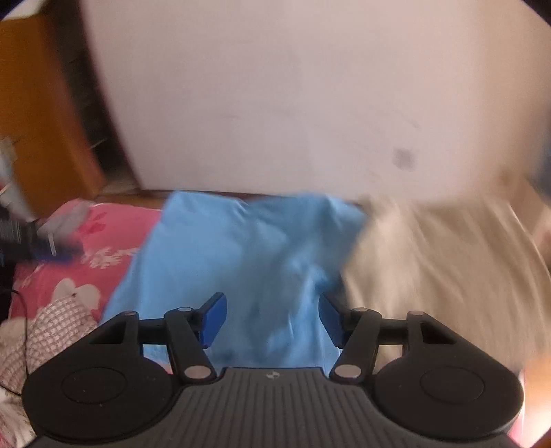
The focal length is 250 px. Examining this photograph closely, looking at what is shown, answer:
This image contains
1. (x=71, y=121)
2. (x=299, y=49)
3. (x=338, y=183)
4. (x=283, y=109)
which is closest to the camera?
(x=299, y=49)

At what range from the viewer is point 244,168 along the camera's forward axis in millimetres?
1326

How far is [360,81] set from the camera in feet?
2.708

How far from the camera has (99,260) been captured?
501 millimetres

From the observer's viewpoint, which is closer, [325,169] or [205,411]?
[205,411]

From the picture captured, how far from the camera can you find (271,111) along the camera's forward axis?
104.9 centimetres

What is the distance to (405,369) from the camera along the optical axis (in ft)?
0.178

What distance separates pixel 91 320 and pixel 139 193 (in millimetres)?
1758

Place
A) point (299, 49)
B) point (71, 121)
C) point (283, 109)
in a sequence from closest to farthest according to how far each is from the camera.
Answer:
point (299, 49), point (283, 109), point (71, 121)

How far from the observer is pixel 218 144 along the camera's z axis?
127.0 cm

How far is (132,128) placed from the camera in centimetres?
135.4

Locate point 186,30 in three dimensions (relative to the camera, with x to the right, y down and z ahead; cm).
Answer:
(-39.4, -93.9, 82.1)

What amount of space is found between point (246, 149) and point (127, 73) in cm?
86.8

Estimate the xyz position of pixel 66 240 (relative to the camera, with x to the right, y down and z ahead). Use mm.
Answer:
(-624, 10, 582)

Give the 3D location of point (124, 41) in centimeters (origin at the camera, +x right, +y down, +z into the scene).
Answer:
(-80.6, -105.6, 88.7)

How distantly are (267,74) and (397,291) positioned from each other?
3.410 ft

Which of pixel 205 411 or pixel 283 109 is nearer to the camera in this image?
pixel 205 411

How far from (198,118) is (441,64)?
1162 millimetres

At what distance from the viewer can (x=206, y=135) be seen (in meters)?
1.247

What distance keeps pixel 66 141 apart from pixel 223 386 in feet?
7.986

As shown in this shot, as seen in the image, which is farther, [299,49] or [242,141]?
[242,141]

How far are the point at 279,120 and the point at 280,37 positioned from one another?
38.7 centimetres

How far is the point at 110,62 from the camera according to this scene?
100.2 cm
